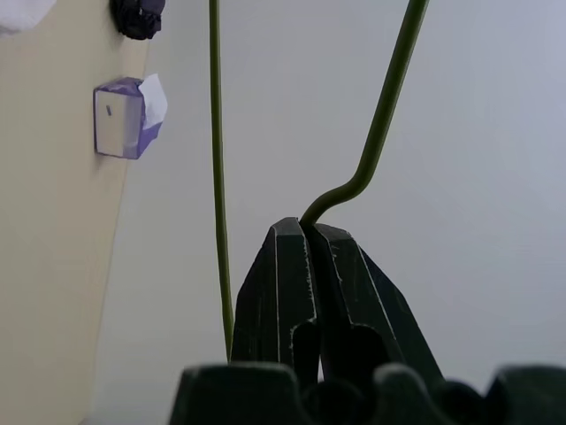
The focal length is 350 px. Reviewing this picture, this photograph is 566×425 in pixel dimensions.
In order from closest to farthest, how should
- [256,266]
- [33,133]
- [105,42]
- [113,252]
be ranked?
[256,266]
[33,133]
[105,42]
[113,252]

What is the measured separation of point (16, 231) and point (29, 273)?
6.0cm

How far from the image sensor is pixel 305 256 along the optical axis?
0.236 ft

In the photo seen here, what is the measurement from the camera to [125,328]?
645 millimetres

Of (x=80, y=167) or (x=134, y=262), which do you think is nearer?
(x=80, y=167)

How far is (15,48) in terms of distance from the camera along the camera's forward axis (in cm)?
28.8

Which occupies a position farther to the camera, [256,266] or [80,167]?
[80,167]

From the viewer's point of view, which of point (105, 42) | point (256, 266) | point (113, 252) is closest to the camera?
point (256, 266)

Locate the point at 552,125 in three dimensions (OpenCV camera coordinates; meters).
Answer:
(0.549, -0.177, 0.706)

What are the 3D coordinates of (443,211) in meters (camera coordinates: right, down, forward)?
(0.312, -0.002, 0.674)

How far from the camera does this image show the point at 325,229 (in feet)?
0.262

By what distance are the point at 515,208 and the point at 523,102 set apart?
215 millimetres

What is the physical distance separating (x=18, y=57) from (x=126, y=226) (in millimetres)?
395

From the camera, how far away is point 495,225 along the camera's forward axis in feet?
2.254

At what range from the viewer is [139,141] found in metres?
0.495

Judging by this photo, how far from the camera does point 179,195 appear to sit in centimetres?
65.9

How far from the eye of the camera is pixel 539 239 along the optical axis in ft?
2.287

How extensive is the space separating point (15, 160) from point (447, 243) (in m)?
0.677

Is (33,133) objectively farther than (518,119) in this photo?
No

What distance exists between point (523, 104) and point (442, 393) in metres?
0.835

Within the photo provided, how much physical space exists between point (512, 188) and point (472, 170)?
0.092 m

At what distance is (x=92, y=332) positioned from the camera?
0.592m

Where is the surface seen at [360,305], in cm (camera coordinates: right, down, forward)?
(1.4, 1.7, 6.3)
